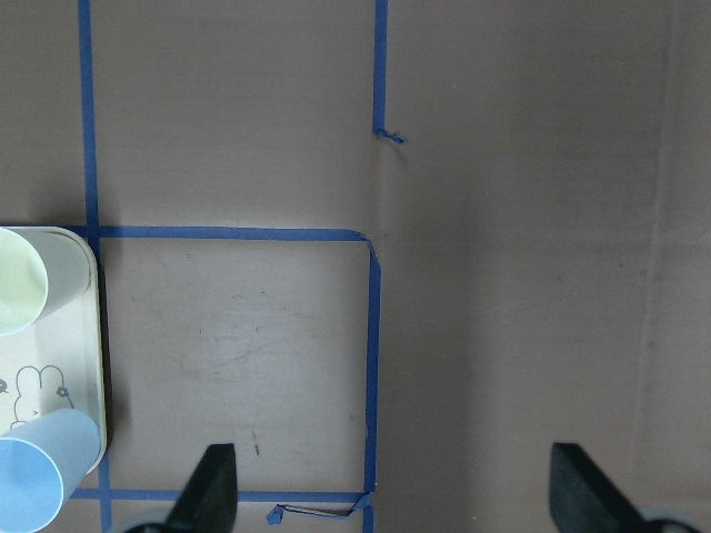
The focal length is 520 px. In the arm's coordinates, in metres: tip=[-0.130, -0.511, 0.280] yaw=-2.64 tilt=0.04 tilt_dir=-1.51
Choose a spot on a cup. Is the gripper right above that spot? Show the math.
Cup: pixel (46, 274)
Going straight down, the gripper lands at: (370, 309)
Offset right in the picture ≈ -0.228 m
Offset up in the picture ≈ 0.042 m
Picture right, in the arm's axes = (cos(yaw), sin(yaw)) = (cos(-2.64), sin(-2.64)) = (-0.877, -0.481)
Picture up, in the arm's axes = (-sin(yaw), cos(yaw)) = (0.481, -0.877)
Move = offset right · picture right + offset up · picture up = -0.228 · (-0.877, -0.481) + 0.042 · (0.481, -0.877) = (0.220, 0.073) m
Goal = tip + move = (-0.130, -0.511) + (0.220, 0.073) = (0.090, -0.438) m
Length of the move = √(0.220² + 0.073²) = 0.232 m
Lined up (within 0.02 m)? 0.232 ≥ 0.02, so no
